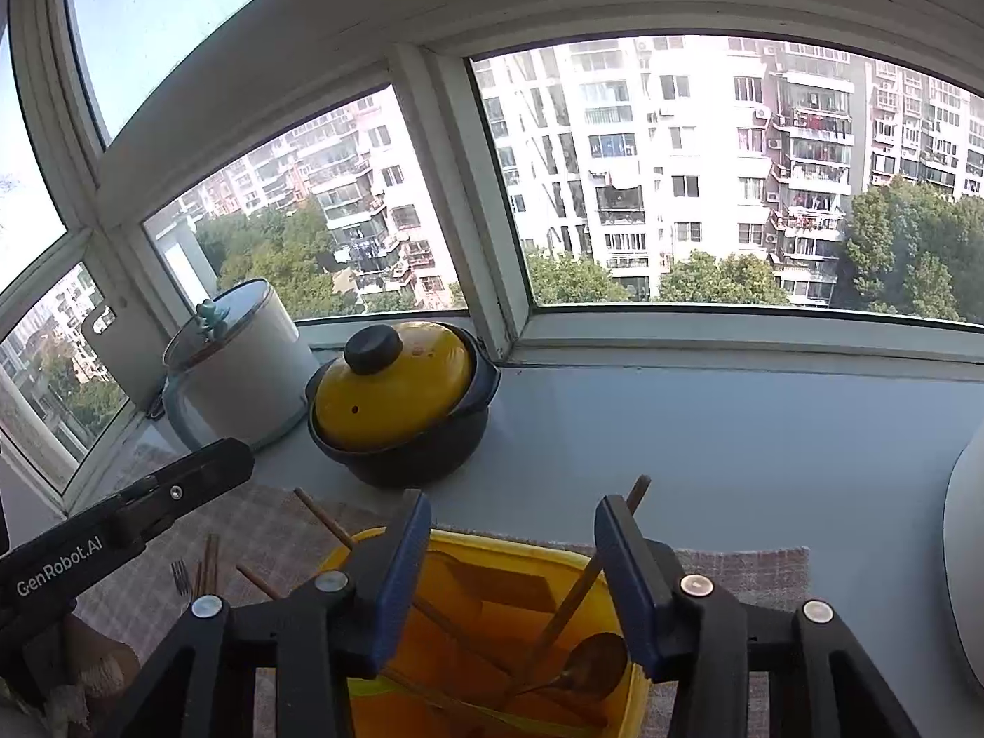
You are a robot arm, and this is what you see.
Q1. With x increasing rightward in the image, would sorting the list [the spoon at pixel (595, 665), the fork at pixel (182, 579)] by ascending x leave it unchanged?
A1. no

Q2. If a function returns true when its first argument is farther from the camera, does `check(the spoon at pixel (595, 665), the fork at pixel (182, 579))` return true?
A2. no

Q3. If the lens is focused on the spoon at pixel (595, 665), should I tell the photographer to turn the focus farther or nearer to sharpen the yellow lid at pixel (400, 377)?
A3. farther

Q4. If detections are sorted by top-left-origin y in descending order, which comes first, the spoon at pixel (595, 665) or the yellow lid at pixel (400, 377)?
A4. the spoon

Q5. Suppose someone rolled the yellow lid at pixel (400, 377) directly at the spoon at pixel (595, 665). Would it head toward the right or left of the photo?
A5. right

Q6. A curtain drawn sideways across the camera's view hides the fork at pixel (182, 579) sooner than the yellow lid at pixel (400, 377). Was it drawn from the right or left?
A6. left

